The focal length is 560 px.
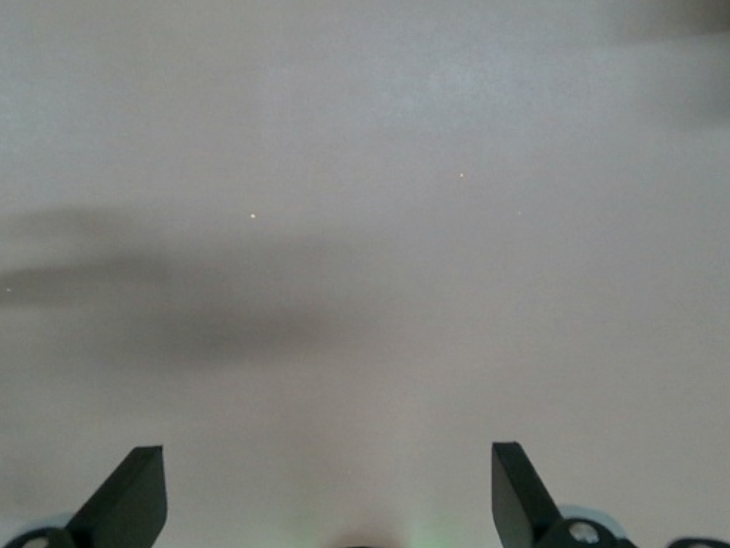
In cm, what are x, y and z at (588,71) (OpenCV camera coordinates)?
(25.1, -22.8, 61.1)

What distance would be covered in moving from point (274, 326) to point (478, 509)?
363mm

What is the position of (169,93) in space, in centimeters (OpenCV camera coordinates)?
(-22.1, -20.4, 62.0)

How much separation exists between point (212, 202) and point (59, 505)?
1.516ft

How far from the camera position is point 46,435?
72.0 centimetres

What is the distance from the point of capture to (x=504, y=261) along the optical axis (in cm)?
66.2

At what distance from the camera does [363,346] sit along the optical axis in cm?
68.8

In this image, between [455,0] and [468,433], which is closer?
[455,0]

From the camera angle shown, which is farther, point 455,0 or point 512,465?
point 455,0

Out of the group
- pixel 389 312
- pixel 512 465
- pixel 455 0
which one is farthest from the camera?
pixel 389 312

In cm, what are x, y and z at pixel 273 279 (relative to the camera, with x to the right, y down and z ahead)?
(-11.0, 0.6, 67.0)

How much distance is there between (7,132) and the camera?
2.068 ft

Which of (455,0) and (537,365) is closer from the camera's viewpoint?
(455,0)

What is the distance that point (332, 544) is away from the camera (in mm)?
754

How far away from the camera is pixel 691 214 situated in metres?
0.65

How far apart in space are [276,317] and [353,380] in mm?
125

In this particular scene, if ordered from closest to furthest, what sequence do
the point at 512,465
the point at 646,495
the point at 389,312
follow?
the point at 512,465 < the point at 389,312 < the point at 646,495

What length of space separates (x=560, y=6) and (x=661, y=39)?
0.12m

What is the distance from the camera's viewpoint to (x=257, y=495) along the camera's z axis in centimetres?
73.8

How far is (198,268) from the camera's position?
0.67 m

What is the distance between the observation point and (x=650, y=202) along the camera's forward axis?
2.115 feet

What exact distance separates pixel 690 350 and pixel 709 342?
2.5 cm

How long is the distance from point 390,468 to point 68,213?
50.9 centimetres
